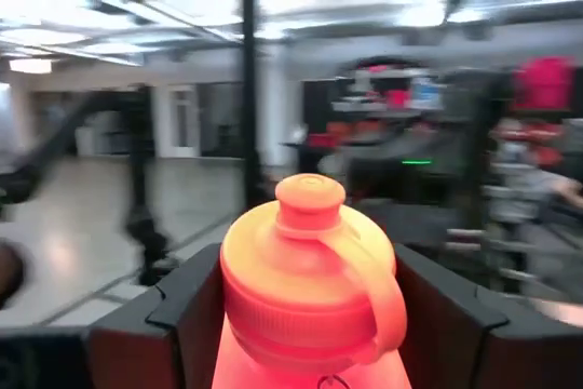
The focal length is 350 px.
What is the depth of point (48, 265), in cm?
303.1
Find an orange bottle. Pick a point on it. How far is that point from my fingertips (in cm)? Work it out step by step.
Where the fingertips would meet: at (301, 257), depth ≈ 10.9 cm
Orange bottle: at (314, 329), depth ≈ 8.4 cm
Forward = object depth - fingertip depth = 8.4 - 10.9 = -2.5 cm
Right of the fingertips ≈ 0.1 cm
Down from the fingertips ≈ 1.3 cm
Distance = √(forward² + right² + down²) = √((-2.5)² + 0.1² + 1.3²) = 2.8 cm
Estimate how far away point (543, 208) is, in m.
1.864
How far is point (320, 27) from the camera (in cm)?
484.1
